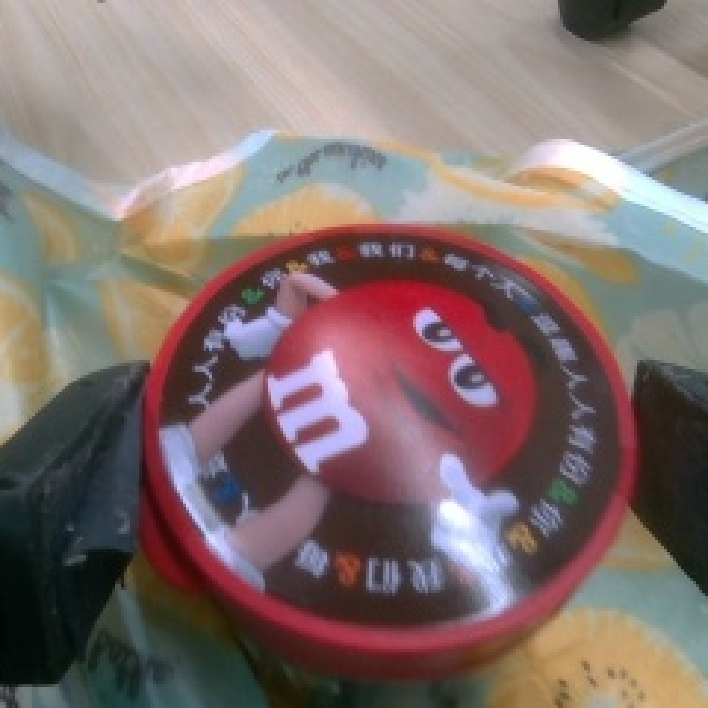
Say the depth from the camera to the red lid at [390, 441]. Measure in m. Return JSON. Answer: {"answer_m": 0.069}
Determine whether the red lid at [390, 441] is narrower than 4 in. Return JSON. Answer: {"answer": true}
